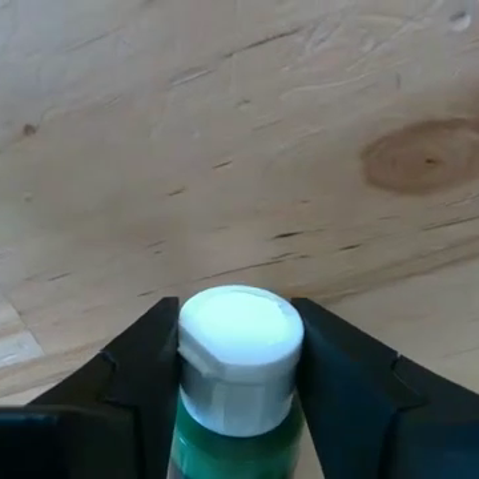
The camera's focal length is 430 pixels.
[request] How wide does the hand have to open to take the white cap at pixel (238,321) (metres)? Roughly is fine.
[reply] Around 0.02 m.
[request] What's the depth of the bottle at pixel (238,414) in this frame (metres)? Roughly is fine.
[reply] Around 0.09 m.
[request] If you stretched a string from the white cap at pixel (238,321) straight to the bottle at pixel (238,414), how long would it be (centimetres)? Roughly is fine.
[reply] Around 2 cm.
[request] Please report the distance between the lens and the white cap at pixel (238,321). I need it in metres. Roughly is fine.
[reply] Around 0.09 m.
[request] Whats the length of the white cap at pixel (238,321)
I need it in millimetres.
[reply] Around 31 mm.
